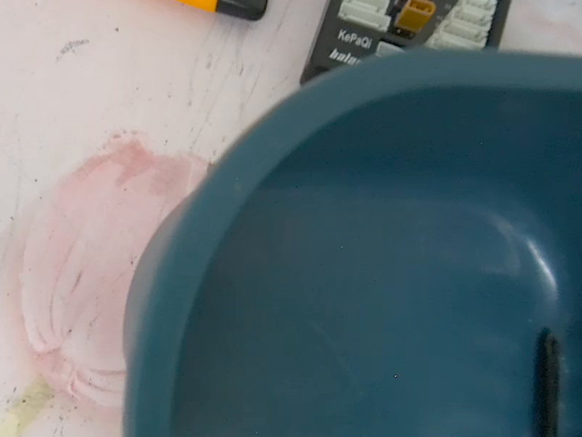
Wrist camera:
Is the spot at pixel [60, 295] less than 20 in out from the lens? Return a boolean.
true
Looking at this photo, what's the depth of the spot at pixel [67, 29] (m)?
around 0.208 m
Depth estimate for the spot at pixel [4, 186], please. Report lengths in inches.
around 7.3 in
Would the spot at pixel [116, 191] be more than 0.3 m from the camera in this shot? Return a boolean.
false
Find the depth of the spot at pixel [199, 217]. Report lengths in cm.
around 7.0 cm
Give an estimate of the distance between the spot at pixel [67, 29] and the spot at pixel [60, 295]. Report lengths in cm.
around 11.5 cm
